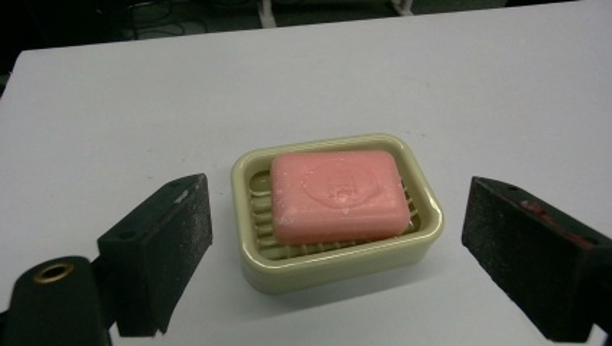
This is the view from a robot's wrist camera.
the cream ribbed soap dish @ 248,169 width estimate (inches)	4.7
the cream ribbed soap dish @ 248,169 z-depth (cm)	20.1
